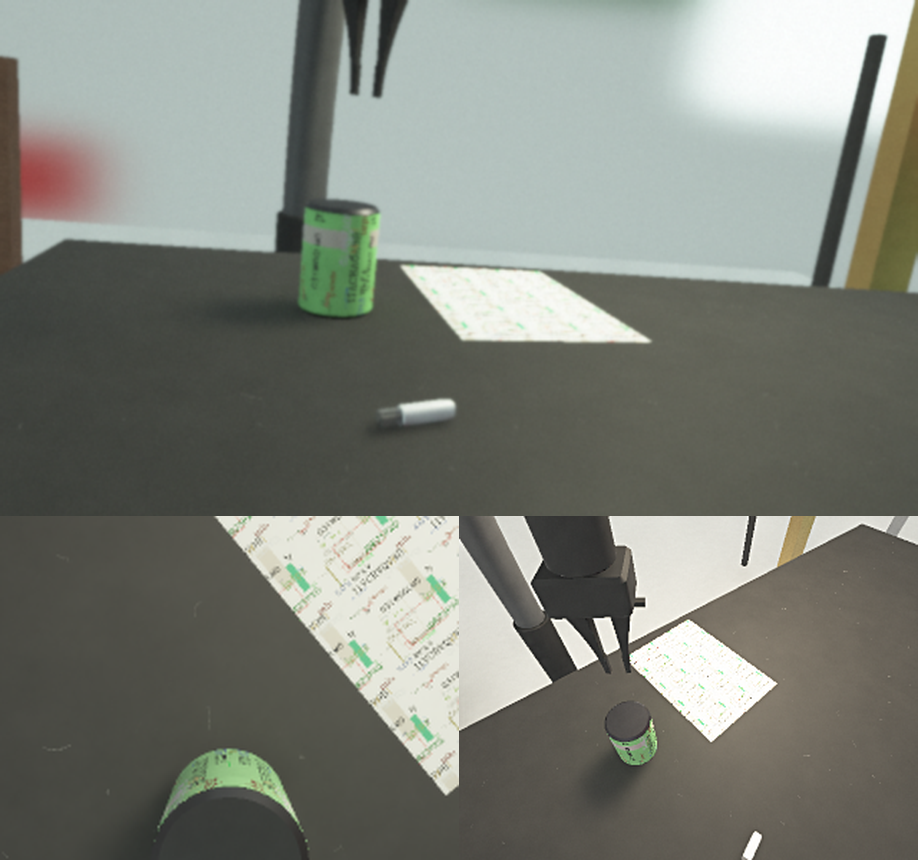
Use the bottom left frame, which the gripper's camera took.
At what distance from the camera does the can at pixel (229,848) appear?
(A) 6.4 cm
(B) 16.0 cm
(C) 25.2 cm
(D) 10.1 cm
(C)
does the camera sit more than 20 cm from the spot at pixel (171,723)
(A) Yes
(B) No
(A)
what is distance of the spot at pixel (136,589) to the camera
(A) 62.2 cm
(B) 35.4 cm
(B)
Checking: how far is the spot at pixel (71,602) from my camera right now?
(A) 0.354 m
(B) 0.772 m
(A)
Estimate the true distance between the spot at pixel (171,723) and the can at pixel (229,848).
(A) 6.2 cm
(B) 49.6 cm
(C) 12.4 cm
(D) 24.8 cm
(C)
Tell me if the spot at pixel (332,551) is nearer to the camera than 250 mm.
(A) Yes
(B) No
(B)
